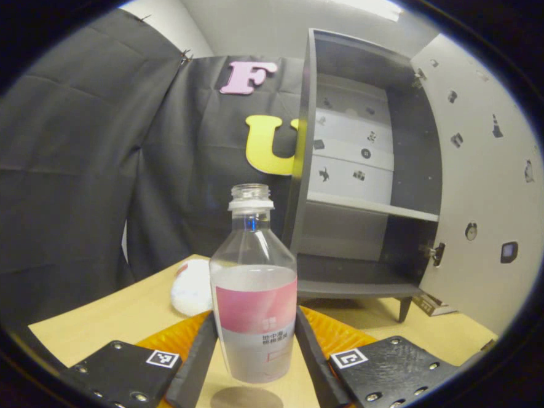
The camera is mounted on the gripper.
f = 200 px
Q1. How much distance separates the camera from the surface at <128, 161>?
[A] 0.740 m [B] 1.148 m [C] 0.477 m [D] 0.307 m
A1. [A]

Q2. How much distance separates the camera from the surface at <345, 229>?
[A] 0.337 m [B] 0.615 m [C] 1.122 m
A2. [B]

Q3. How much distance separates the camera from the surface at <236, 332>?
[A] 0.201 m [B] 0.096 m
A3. [B]

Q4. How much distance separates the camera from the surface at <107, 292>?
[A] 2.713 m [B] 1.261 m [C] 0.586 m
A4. [C]

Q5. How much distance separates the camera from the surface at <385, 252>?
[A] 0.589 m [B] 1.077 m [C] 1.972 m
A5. [A]

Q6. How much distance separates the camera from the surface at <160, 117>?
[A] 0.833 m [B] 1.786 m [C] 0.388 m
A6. [A]

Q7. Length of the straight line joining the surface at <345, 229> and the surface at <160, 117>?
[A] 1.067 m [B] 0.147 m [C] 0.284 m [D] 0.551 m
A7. [A]

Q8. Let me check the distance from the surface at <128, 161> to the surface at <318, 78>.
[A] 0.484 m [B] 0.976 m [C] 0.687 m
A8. [B]

